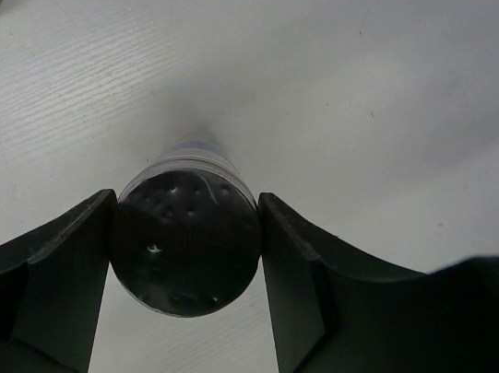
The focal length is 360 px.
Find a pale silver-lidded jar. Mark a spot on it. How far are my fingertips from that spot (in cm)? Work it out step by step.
Where the fingertips would meet: at (186, 199), depth ≈ 14.9 cm
Pale silver-lidded jar: at (184, 249), depth ≈ 12.1 cm
Forward = object depth - fingertip depth = 12.1 - 14.9 = -2.8 cm
Right of the fingertips ≈ 0.0 cm
Down from the fingertips ≈ 1.4 cm
Distance = √(forward² + right² + down²) = √((-2.8)² + 0.0² + 1.4²) = 3.1 cm
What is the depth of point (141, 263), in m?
0.12
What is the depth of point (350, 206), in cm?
31.7
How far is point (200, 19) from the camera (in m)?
0.27
